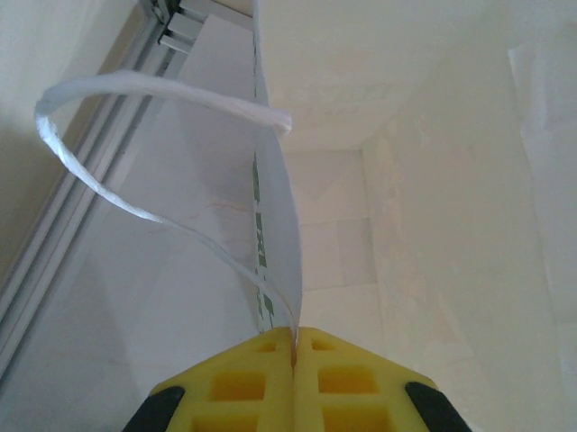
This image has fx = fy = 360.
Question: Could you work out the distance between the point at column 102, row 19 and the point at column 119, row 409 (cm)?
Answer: The distance is about 36.3 centimetres.

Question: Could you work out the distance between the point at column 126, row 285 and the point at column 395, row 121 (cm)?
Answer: The distance is about 27.3 centimetres.

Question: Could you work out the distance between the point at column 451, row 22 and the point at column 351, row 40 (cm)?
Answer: The distance is about 4.8 centimetres.

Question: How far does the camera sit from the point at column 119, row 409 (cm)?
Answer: It's about 30.8 centimetres away.

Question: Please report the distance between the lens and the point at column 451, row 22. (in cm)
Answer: I'd say 16.9 centimetres.

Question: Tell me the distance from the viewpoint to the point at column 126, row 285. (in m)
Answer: Around 0.322 metres.

